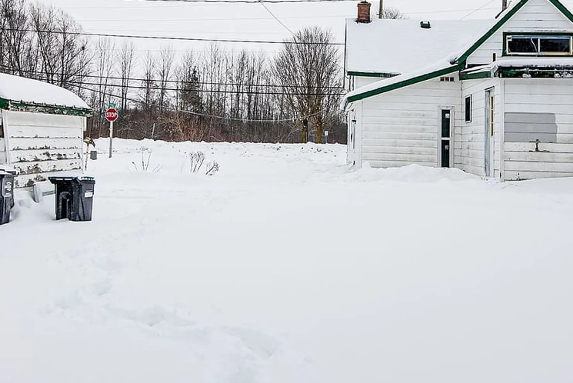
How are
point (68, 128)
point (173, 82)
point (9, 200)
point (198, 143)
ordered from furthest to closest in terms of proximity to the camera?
1. point (173, 82)
2. point (198, 143)
3. point (68, 128)
4. point (9, 200)

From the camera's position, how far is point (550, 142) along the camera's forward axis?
40.5 ft

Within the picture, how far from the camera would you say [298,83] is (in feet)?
141

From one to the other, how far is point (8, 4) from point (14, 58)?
375 cm

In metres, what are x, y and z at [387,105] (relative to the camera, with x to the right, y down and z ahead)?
(3.16, -2.83, 16.98)

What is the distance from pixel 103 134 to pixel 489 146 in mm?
34092

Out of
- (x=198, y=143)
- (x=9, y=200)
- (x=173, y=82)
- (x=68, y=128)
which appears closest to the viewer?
(x=9, y=200)

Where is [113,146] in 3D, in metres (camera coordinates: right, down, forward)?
(-10.17, -2.86, 31.37)

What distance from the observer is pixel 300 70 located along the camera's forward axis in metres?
43.1

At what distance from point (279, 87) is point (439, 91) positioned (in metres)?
30.2

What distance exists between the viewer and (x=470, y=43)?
19.4 meters

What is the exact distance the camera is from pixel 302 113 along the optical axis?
139 feet

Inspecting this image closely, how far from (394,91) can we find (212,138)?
29412mm

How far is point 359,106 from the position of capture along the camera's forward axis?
17355 millimetres

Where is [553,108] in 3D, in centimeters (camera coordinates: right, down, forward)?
(596, -197, 1223)

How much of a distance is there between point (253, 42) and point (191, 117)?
13.7 m

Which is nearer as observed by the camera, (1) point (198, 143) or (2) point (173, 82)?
(1) point (198, 143)

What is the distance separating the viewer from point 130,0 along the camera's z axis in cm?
2398

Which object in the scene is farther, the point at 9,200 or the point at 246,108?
the point at 246,108

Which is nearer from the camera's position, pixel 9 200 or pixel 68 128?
pixel 9 200

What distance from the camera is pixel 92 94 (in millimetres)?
40282

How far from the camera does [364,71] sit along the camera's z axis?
76.7ft

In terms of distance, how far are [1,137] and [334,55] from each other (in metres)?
37.4
